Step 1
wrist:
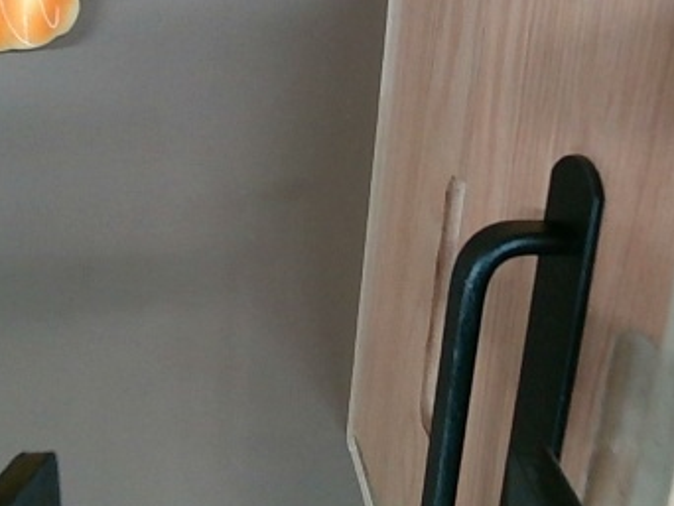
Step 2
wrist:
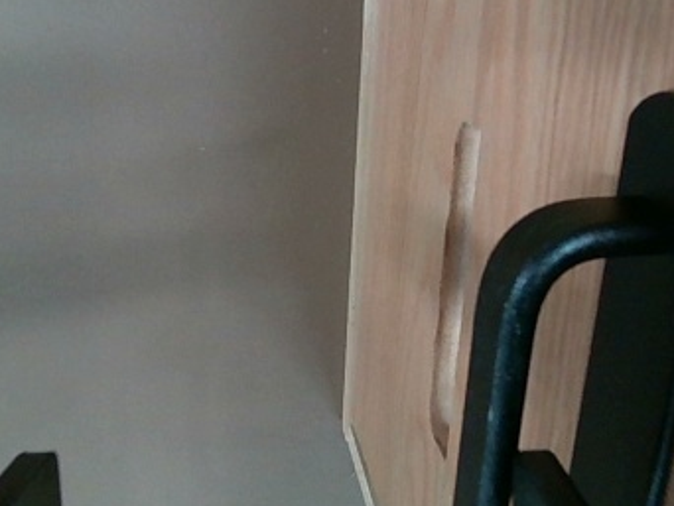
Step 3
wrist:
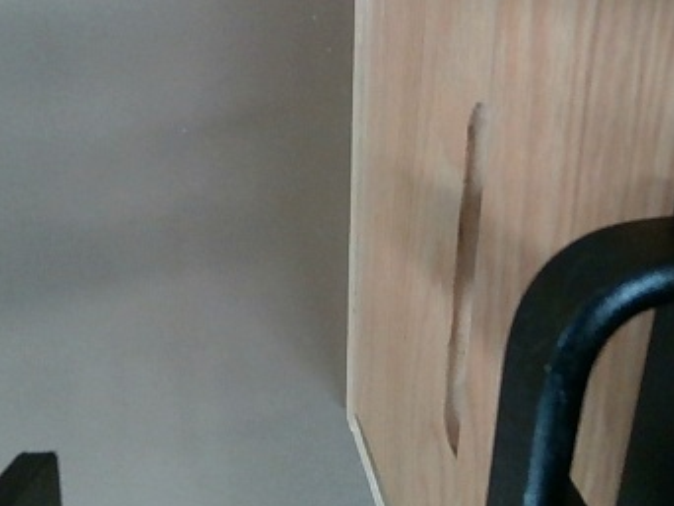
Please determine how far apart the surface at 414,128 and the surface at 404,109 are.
Approximately 15 millimeters.
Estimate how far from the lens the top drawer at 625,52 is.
Depth: 145 millimeters.
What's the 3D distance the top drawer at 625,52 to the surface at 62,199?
Straight line: 278 millimeters.
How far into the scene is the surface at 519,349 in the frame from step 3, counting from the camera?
About 123 millimeters.
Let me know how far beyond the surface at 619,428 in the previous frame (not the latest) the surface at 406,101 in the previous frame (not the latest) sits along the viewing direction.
Around 150 millimeters, I think.
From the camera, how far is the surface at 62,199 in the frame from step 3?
Roughly 353 millimeters.
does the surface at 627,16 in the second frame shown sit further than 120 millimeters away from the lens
Yes
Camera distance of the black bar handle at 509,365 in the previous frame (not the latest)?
Its depth is about 147 millimeters.
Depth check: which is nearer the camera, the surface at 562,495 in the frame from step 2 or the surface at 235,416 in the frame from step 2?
The closer one is the surface at 562,495 in the frame from step 2.
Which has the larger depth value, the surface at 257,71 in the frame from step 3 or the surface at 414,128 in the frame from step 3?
The farther one is the surface at 257,71 in the frame from step 3.
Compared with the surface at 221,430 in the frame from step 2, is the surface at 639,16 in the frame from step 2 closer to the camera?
Yes
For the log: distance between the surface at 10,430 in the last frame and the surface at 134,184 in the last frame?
152 millimeters or so.
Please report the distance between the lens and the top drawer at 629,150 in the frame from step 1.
That's 196 millimeters.
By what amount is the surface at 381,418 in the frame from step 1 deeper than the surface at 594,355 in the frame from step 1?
The surface at 381,418 in the frame from step 1 is farther by 237 millimeters.
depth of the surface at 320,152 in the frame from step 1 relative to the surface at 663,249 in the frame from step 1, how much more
Looks like 289 millimeters.
